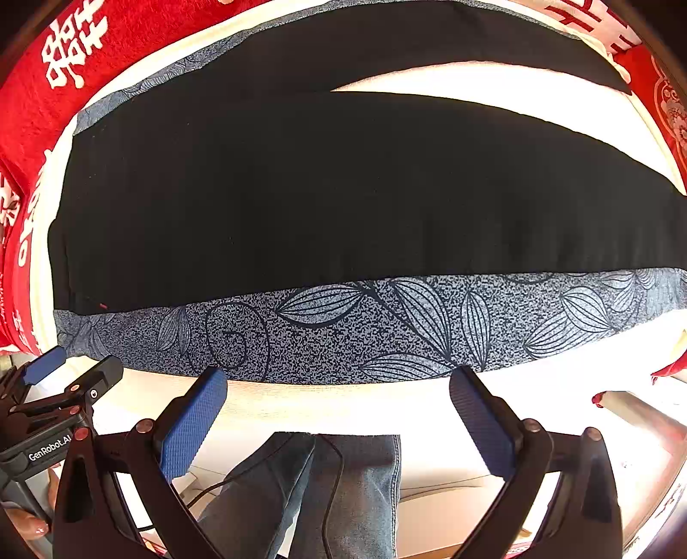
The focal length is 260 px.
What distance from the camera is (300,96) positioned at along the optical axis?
0.183 metres

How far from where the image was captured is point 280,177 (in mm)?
194

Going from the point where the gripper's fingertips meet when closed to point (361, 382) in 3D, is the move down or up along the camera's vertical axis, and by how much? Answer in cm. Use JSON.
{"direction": "down", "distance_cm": 3.6}

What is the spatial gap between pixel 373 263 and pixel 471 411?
0.416ft

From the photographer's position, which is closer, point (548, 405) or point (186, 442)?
point (186, 442)

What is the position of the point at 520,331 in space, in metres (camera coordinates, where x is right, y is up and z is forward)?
(0.147, -0.032, 0.178)

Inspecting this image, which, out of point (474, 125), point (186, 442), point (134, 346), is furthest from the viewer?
point (134, 346)

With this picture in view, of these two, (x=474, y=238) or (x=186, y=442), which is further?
(x=474, y=238)

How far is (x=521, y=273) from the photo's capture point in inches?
6.85

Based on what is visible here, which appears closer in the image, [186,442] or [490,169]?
[186,442]

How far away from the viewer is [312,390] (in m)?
0.213

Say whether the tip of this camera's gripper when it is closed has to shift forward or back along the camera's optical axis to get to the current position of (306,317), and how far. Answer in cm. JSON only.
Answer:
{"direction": "forward", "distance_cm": 7.5}

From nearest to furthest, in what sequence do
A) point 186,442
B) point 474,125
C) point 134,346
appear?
point 186,442, point 474,125, point 134,346

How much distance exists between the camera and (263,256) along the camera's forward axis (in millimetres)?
203

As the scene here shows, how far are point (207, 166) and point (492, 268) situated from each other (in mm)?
258

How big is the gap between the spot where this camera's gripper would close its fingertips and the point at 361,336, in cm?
7.2

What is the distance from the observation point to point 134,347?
235 millimetres

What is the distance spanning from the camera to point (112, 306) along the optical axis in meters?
0.234

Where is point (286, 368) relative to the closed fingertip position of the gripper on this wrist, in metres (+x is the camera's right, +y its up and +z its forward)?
(-0.046, -0.027, 0.081)

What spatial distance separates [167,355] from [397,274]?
241mm

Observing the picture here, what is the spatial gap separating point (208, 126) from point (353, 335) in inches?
9.40

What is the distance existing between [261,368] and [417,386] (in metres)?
0.132

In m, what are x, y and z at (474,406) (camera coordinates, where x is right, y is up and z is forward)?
(0.052, -0.044, 0.086)

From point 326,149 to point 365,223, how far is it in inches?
2.66

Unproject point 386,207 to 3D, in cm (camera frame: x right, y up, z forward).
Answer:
(3.4, 6.2, 18.5)

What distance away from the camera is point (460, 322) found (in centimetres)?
18.6

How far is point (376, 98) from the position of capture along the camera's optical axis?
17.3 cm
